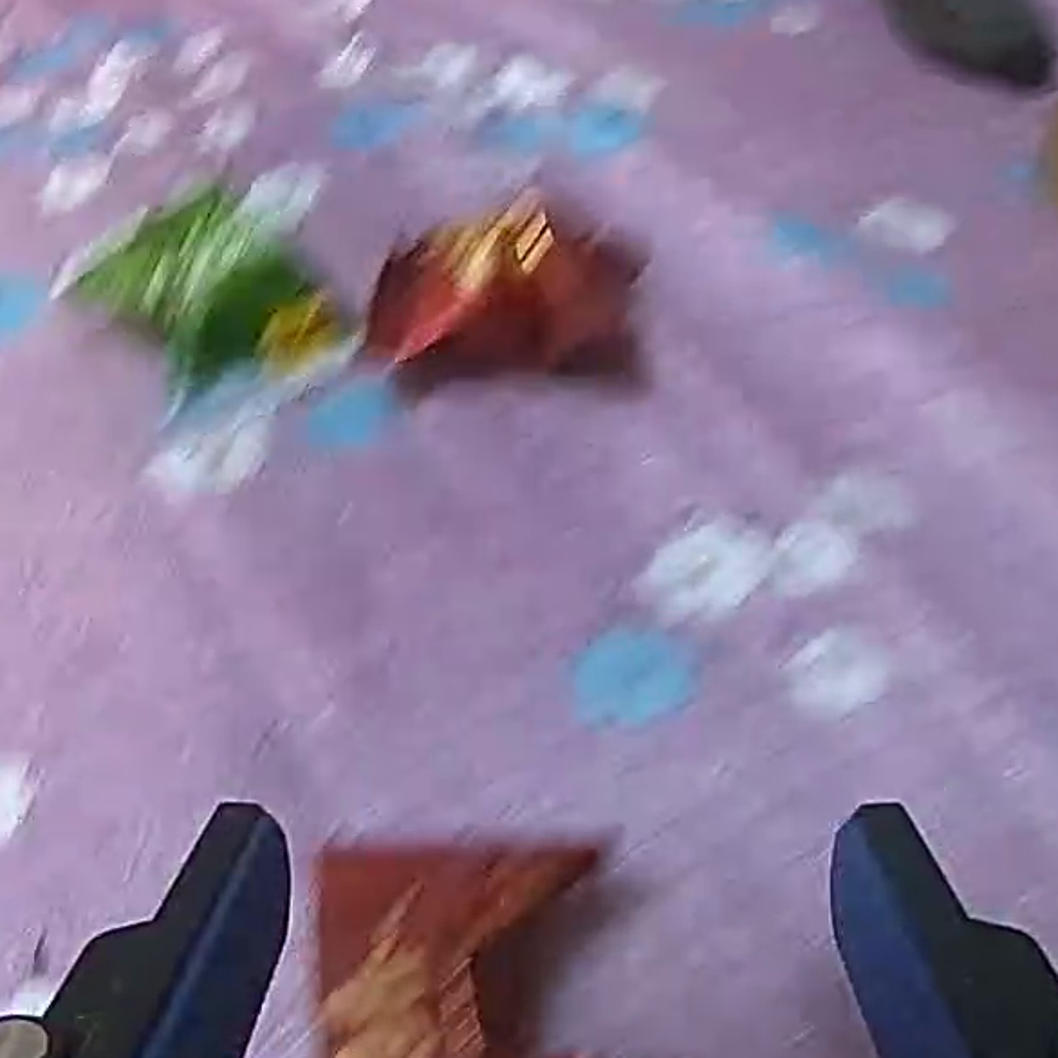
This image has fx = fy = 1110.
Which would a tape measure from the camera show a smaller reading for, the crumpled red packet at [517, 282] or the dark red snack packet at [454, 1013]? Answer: the dark red snack packet
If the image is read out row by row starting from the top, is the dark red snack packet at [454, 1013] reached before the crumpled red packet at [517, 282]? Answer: no
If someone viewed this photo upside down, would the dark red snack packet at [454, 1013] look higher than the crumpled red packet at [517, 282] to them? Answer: yes
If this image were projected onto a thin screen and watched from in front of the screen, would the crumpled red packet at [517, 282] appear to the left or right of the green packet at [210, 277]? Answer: right
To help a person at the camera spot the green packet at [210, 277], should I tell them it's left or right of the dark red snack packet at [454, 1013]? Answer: left
